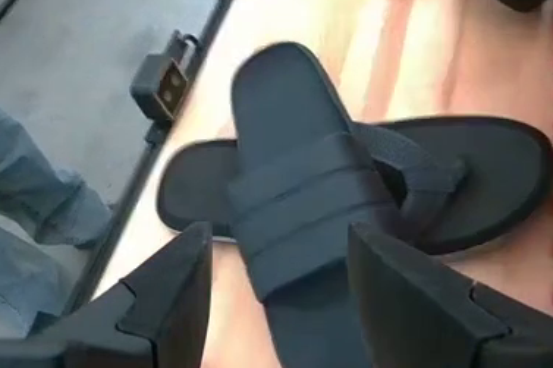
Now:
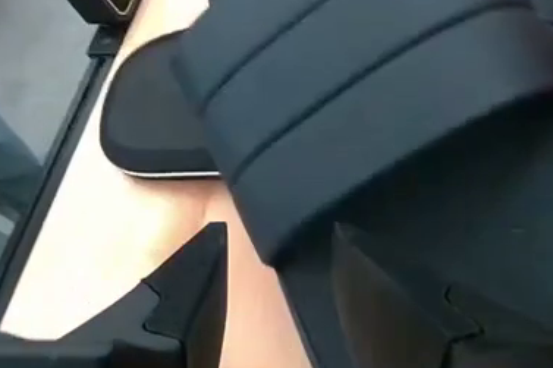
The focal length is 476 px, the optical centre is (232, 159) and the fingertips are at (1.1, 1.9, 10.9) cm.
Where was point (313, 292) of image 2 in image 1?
[288, 320]
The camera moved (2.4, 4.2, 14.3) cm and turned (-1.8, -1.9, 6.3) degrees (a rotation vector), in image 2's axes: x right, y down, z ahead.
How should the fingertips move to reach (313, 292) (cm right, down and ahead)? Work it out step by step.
In image 1: (288, 320)
Lens distortion: small
Corrected for the turn = (288, 320) rotated by (1.8, 1.9, -6.3) degrees = (320, 296)
Shift in x = 320 - 313 = 7 px, too small to triangulate
Depth ≈ 11.9 cm
Right of the camera = (x - centre x) · depth / focal length = (313 - 232) · 11.9 / 476 = 2.0 cm
Down from the camera = (y - centre y) · depth / focal length = (292 - 159) · 11.9 / 476 = 3.3 cm
From the fingertips = (right, down, depth) - fingertips = (2.0, 3.3, 11.9) - (1.1, 1.9, 10.9) = (0.9, 1.4, 1.0) cm
Would closing now pinch that exact spot? maybe
